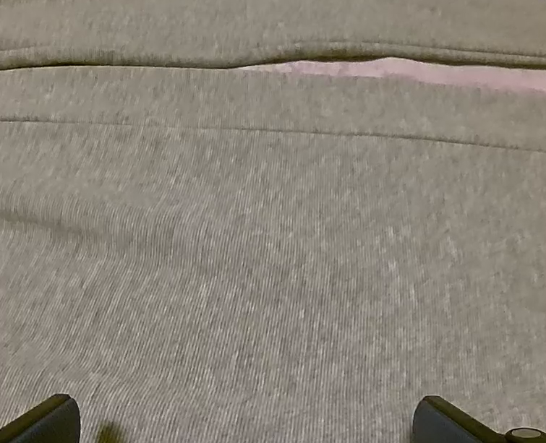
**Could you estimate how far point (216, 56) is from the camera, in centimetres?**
approximately 36.8 cm

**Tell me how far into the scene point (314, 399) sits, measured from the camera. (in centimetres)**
approximately 20.5 cm

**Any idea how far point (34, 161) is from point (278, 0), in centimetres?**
approximately 23.9 cm

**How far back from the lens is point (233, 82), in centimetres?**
approximately 35.2 cm

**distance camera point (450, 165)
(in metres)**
approximately 0.292 m

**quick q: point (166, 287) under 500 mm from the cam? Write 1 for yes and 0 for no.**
1

